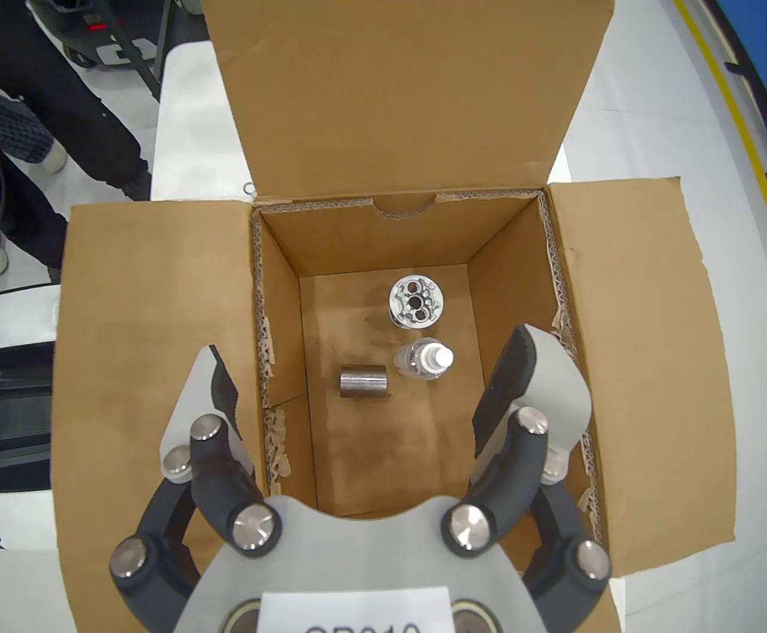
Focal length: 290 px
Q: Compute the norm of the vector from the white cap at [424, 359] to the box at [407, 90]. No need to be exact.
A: 0.19 m.
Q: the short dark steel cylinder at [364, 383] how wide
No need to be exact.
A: 0.03 m.
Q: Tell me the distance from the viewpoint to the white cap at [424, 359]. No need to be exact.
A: 0.24 m.
